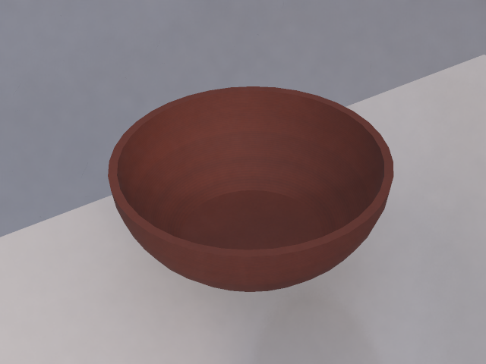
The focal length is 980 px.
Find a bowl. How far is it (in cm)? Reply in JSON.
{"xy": [250, 186], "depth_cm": 36.6}
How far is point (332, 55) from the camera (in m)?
1.835
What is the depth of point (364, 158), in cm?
34.4
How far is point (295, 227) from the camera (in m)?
0.349
